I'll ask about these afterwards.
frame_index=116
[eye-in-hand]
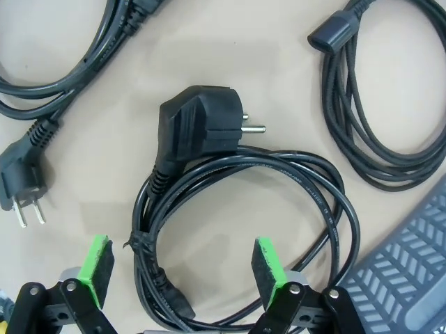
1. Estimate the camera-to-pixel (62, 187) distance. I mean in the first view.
Roughly 149 millimeters
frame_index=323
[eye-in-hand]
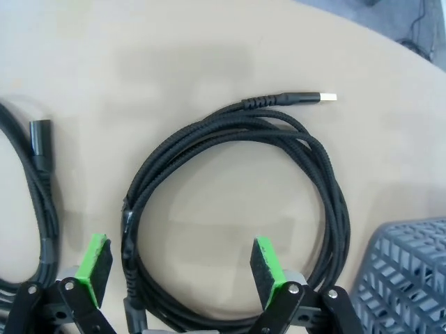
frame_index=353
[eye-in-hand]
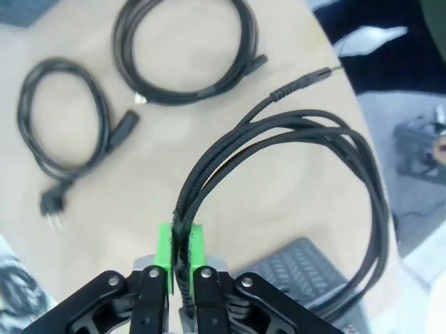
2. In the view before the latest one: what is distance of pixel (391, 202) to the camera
Roughly 178 millimeters
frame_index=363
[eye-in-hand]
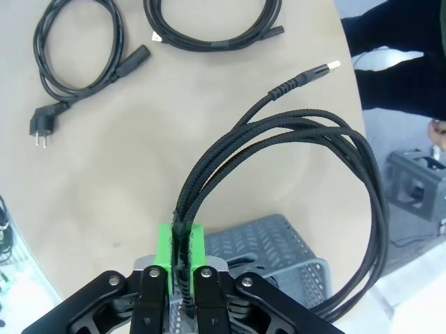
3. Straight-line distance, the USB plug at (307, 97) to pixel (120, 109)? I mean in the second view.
Roughly 110 millimeters
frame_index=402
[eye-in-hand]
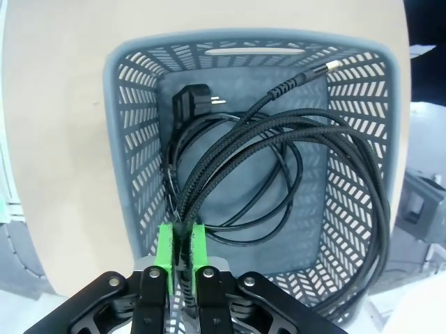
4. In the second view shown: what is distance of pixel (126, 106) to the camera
Roughly 138 millimeters
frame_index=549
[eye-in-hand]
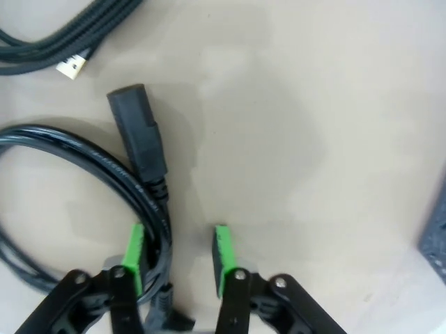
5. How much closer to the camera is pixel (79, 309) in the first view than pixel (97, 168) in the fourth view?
252 millimeters
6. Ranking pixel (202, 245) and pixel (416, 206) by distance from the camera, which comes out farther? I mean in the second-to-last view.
Pixel (416, 206)
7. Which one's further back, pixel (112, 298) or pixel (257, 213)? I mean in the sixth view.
Pixel (257, 213)
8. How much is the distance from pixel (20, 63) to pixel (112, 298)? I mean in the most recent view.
Roughly 121 millimeters
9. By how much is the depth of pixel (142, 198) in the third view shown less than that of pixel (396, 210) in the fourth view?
1059 millimeters
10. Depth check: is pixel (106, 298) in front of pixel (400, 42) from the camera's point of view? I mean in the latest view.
Yes
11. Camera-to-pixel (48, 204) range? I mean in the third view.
Roughly 275 millimeters
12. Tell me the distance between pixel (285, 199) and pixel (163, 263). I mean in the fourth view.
Roughly 279 millimeters
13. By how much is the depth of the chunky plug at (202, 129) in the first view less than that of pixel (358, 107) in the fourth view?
207 millimeters
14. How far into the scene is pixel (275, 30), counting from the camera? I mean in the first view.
Roughly 135 millimeters
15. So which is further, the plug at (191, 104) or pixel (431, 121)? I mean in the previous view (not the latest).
Pixel (431, 121)
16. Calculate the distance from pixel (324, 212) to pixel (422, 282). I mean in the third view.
Roughly 1557 millimeters
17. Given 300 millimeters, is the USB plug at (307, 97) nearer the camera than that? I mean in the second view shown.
Yes
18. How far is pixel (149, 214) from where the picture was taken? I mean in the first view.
Roughly 142 millimeters
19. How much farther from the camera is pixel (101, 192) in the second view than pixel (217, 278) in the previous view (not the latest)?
51 millimeters
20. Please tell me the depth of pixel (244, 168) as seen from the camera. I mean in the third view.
Roughly 319 millimeters
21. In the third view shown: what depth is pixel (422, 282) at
Roughly 1171 millimeters
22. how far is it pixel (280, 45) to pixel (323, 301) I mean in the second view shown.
Roughly 142 millimeters
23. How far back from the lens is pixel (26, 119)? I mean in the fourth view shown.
Roughly 286 millimeters
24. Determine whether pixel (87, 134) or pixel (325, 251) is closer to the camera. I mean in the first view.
Pixel (87, 134)
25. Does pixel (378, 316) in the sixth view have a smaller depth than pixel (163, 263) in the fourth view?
No
